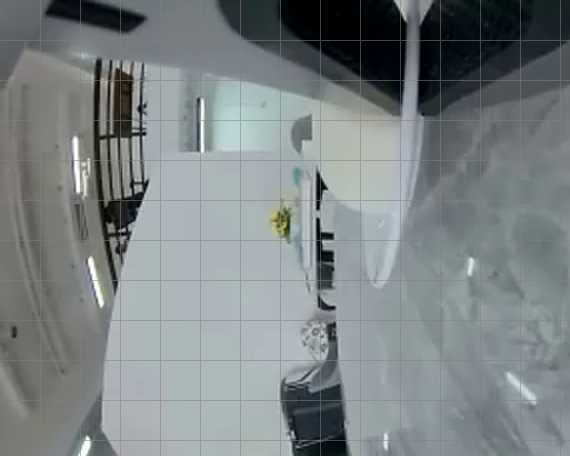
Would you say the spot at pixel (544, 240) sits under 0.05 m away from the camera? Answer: no
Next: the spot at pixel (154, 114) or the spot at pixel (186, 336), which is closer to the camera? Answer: the spot at pixel (186, 336)
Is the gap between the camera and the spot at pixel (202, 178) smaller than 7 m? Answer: yes
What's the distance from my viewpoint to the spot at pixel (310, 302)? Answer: 3.27 m
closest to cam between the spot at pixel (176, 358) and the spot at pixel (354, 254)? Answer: the spot at pixel (354, 254)
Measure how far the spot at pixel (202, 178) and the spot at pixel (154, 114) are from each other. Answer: 1.85 m
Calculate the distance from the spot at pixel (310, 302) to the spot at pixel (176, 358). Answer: 1.70 m
